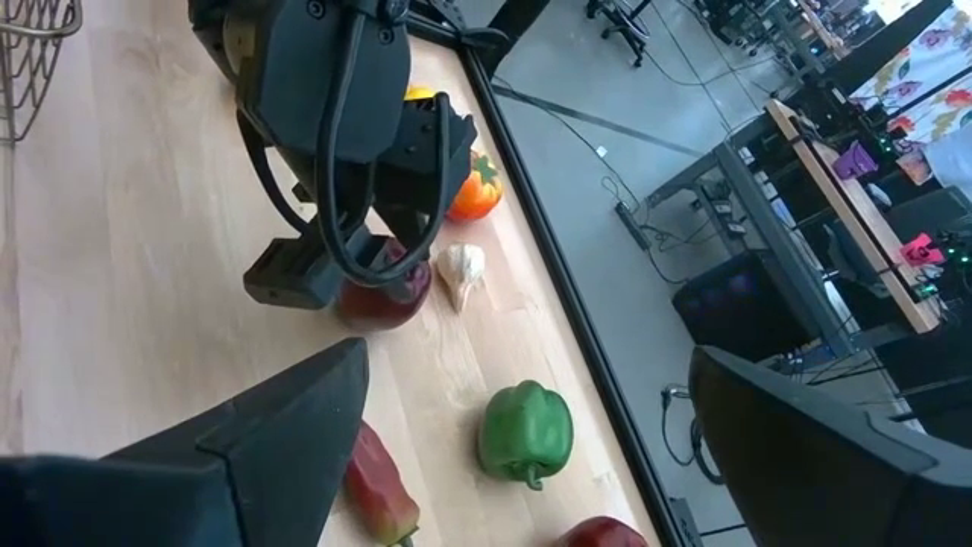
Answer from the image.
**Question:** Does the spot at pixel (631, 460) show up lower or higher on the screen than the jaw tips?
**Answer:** In the picture, the spot at pixel (631, 460) appears lower than the jaw tips.

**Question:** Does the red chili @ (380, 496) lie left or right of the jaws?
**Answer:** Left.

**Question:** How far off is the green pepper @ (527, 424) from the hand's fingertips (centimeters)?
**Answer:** I estimate 31.3 cm.

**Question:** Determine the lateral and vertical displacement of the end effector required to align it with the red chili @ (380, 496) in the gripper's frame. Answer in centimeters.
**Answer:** Go 8.7 cm left and 20.6 cm down.

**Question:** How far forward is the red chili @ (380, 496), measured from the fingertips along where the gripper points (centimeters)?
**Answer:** About 16.7 cm.

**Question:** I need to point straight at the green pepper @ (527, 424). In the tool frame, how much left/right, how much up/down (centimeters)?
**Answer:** Shift 1.9 cm right and 20.1 cm down.

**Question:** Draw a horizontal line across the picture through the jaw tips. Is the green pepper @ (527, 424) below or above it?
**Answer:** The green pepper @ (527, 424) appears below the jaw tips in the picture.

